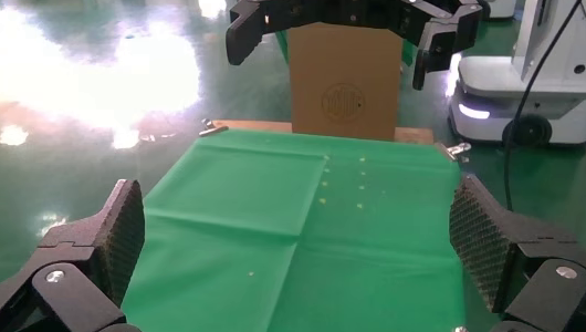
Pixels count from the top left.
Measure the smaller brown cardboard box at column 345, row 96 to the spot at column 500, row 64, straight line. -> 99.7 cm
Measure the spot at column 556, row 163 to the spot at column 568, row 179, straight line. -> 12.1 cm
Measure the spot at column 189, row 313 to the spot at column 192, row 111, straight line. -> 212.7 cm
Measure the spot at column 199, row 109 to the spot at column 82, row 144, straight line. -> 66.8 cm
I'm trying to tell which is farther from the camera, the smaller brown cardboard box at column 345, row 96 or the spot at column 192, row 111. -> the spot at column 192, row 111
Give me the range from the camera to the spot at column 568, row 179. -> 198.5 cm
